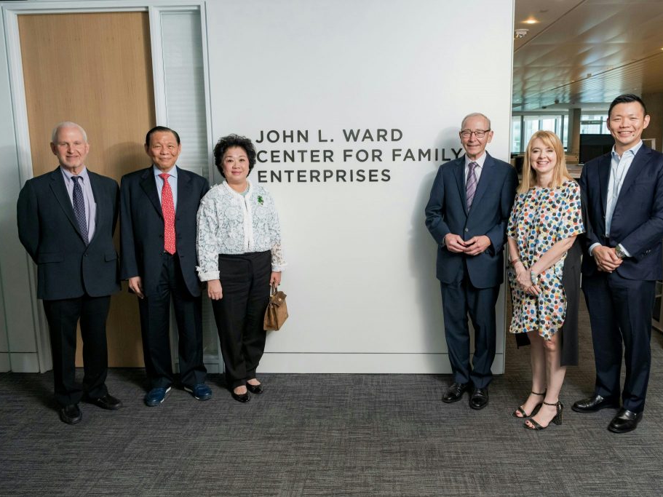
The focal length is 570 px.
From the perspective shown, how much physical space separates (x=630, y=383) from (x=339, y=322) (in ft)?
6.03

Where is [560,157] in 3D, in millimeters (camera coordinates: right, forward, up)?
(1212, 2960, 481)

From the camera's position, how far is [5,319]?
4.13m

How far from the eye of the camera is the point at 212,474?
2.74 m

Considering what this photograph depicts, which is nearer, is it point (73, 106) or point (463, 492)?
point (463, 492)

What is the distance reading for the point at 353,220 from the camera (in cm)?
384

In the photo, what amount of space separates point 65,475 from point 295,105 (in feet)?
8.21

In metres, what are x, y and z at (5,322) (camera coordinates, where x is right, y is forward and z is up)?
(-2.35, 4.14, -0.54)

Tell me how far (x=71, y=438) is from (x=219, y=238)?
1.37 metres

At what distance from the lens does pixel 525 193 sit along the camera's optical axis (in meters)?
3.06

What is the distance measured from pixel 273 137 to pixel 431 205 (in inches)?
45.8

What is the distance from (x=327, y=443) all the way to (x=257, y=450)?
14.4 inches

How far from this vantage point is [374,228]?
3.84 meters

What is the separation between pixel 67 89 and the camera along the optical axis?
12.9 ft

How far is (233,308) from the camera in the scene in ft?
11.6

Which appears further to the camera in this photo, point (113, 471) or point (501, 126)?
point (501, 126)

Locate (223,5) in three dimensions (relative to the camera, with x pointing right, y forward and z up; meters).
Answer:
(-0.70, 3.69, 1.58)

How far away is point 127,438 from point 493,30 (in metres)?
3.26

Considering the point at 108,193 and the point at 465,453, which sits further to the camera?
the point at 108,193

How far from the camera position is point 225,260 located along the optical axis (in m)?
3.46

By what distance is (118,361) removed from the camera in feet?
13.8
